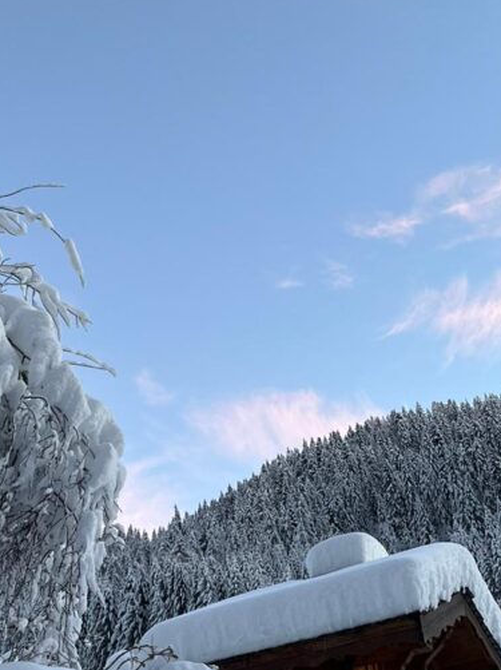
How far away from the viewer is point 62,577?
6160 mm

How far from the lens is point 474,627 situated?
13.2 metres

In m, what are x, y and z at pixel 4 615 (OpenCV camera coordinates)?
(-1.74, 1.95, 6.34)

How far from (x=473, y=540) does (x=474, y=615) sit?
52.3 m

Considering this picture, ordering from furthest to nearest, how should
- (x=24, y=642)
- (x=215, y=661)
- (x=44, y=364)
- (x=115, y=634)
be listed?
1. (x=115, y=634)
2. (x=215, y=661)
3. (x=24, y=642)
4. (x=44, y=364)

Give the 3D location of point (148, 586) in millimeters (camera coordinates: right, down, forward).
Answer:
(-5152, 12296, 45351)

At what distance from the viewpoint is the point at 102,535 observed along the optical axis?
6.13 metres

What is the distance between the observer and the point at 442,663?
48.7 feet

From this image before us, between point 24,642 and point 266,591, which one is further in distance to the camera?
point 266,591

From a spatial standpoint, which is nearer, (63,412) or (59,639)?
(63,412)

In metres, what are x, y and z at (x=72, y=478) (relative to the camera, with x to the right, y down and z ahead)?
(-1.17, 0.92, 5.82)

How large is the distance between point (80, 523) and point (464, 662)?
1079 centimetres

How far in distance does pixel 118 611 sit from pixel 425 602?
36.7m

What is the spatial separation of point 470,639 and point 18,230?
10486mm

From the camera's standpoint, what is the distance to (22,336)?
5.73m

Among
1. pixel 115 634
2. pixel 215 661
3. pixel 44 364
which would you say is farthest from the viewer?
pixel 115 634

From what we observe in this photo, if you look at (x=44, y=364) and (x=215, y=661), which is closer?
(x=44, y=364)

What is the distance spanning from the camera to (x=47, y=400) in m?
5.64

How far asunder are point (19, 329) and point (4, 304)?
9.6 inches

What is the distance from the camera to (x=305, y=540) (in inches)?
3207

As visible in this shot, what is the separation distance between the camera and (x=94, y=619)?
43.9 m

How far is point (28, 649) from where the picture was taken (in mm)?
6612

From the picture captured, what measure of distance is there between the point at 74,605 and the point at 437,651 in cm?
756
